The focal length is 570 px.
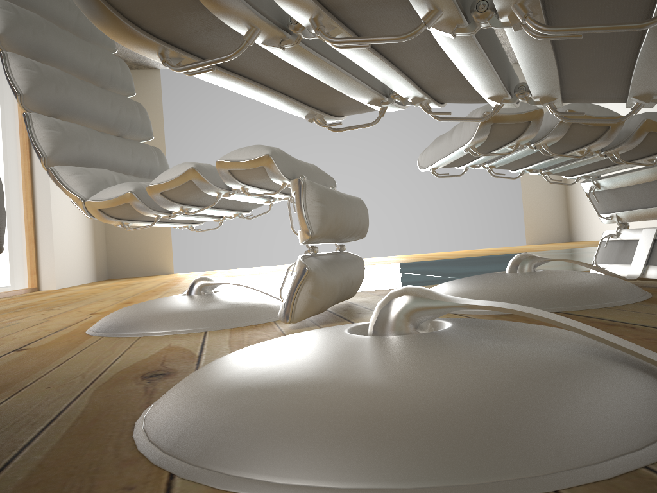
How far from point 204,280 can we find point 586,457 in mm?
1190

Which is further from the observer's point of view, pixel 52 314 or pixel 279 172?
pixel 52 314

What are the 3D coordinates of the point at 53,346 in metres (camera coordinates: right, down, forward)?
(-0.56, 0.24, 1.16)

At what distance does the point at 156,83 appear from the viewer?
679 cm

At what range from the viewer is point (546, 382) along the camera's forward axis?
43 centimetres

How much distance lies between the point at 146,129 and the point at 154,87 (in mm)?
5405

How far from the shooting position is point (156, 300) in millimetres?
1420

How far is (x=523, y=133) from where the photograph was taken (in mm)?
1156

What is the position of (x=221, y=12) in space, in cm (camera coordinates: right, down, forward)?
(-9, -17, 45)

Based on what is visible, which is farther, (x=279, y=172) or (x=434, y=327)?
(x=279, y=172)

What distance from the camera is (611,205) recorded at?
1552 millimetres

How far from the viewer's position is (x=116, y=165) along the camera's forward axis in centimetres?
152

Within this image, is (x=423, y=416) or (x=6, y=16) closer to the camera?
(x=423, y=416)

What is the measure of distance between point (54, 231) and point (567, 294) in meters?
4.37

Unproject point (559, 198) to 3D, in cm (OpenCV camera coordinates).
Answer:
(313, -42, 770)

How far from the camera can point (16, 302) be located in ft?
9.83

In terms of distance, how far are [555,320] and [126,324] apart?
1.00 meters

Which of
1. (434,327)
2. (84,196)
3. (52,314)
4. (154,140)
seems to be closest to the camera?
(434,327)

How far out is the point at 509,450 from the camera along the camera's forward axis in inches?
14.4

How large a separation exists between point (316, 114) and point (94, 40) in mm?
1266

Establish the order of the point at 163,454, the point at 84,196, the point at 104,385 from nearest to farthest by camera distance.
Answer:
the point at 163,454
the point at 104,385
the point at 84,196

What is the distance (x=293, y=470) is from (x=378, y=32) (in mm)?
361

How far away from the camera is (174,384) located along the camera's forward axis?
0.72m
